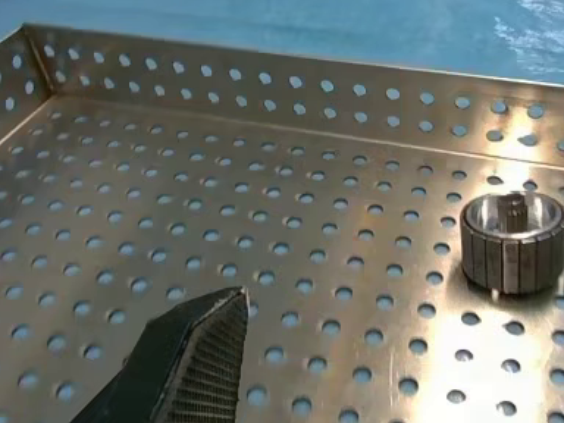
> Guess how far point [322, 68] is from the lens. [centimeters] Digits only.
26.9
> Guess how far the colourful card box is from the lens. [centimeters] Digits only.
not in this picture
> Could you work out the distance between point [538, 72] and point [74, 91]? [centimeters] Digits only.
25.2
